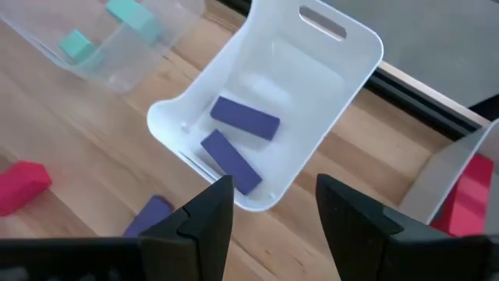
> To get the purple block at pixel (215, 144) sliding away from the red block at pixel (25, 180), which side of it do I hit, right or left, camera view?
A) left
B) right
A
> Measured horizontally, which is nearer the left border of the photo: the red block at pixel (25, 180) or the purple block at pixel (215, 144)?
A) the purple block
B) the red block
B
